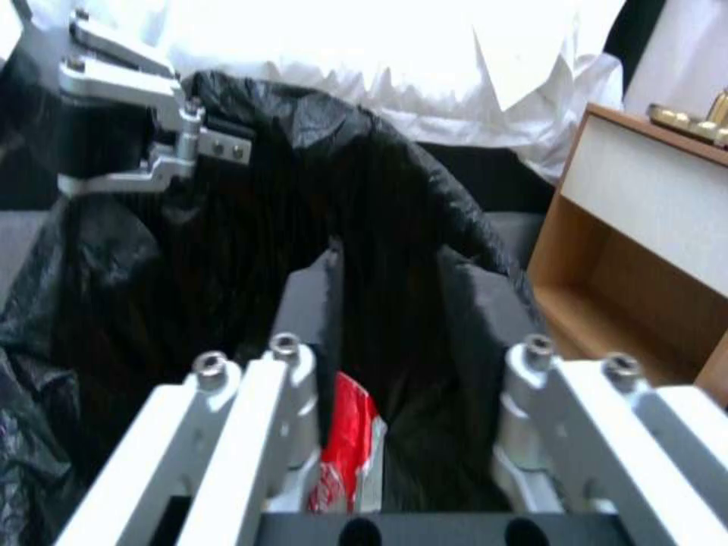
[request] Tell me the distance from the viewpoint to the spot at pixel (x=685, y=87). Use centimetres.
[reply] 91.9 cm
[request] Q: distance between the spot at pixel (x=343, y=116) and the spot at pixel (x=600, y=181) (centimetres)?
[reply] 79.5 cm
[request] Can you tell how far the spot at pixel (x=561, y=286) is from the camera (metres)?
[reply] 1.059 m
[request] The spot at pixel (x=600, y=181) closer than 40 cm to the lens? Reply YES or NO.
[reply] NO
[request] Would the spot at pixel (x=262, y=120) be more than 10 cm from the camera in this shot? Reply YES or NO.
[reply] YES
